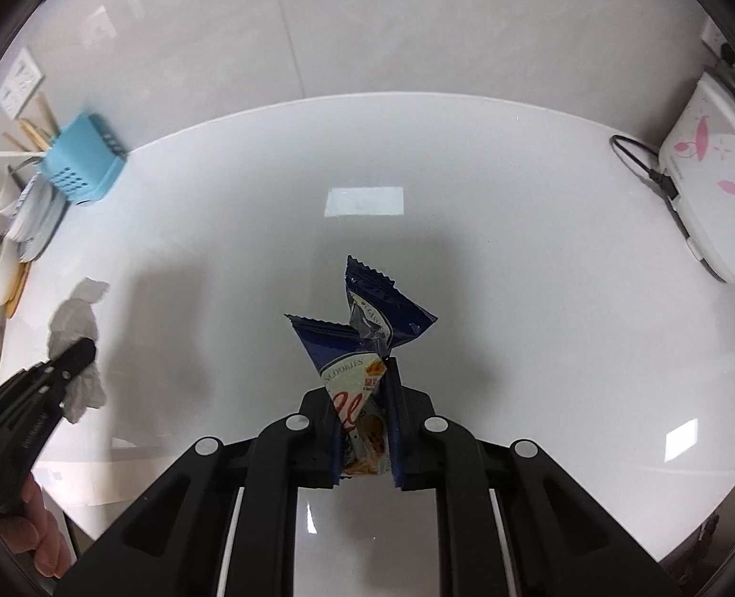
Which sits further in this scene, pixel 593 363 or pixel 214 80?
pixel 214 80

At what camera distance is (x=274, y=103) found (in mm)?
292

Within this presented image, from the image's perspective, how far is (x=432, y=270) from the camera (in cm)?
20.0

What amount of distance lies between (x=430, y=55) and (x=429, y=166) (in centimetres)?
14.4

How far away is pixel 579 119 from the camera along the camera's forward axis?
0.844 ft

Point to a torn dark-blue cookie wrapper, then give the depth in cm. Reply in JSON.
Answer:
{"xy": [366, 334], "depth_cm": 10.1}

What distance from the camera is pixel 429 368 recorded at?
17.7cm

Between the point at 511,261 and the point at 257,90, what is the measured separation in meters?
0.334

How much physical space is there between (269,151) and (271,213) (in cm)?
8.5

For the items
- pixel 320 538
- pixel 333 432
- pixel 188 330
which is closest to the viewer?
pixel 333 432

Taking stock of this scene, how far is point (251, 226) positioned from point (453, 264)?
164mm

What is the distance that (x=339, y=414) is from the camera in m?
0.082

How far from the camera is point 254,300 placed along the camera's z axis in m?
0.203

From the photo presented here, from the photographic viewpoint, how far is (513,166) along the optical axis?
22.9 cm

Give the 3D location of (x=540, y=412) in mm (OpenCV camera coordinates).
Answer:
(114, 75, 159)

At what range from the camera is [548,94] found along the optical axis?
0.243m

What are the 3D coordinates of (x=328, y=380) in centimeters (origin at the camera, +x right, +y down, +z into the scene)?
(-1.2, 2.5, 8.8)

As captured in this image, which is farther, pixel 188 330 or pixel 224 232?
pixel 224 232
